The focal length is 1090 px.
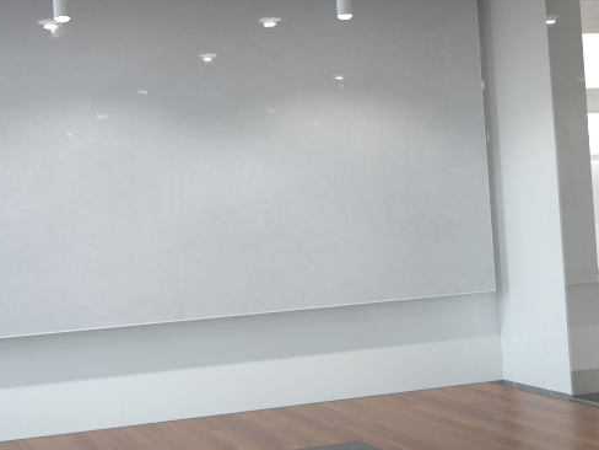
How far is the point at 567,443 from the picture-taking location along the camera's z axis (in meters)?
3.75

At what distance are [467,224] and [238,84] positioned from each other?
2.25 meters

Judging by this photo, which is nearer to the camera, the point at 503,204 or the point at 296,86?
the point at 296,86

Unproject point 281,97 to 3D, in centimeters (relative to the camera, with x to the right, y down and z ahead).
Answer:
(-14, -99, 852)

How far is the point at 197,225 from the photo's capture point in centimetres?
826

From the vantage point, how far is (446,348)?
30.3 feet

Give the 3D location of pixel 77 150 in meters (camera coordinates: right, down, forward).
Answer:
(-1.63, -0.55, 7.93)

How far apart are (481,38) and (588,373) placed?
297cm

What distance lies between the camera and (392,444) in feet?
12.7

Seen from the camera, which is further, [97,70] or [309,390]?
[309,390]

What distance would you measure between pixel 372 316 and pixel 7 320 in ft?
9.78

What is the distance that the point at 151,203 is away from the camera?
8.13 metres

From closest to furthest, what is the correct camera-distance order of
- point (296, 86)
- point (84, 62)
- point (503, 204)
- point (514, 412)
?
1. point (514, 412)
2. point (84, 62)
3. point (296, 86)
4. point (503, 204)

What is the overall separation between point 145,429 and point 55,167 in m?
3.88

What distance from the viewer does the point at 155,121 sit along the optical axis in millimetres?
8148

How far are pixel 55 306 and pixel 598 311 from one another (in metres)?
3.96

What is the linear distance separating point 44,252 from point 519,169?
3.88 m

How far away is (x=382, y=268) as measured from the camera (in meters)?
8.81

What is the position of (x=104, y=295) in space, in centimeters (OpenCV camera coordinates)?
(-144, 52, 800)

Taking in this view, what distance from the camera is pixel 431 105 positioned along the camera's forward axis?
8.99 meters

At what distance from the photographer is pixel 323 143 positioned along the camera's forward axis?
340 inches

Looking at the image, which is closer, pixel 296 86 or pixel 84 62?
pixel 84 62

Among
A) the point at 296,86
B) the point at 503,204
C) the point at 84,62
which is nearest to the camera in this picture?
the point at 84,62
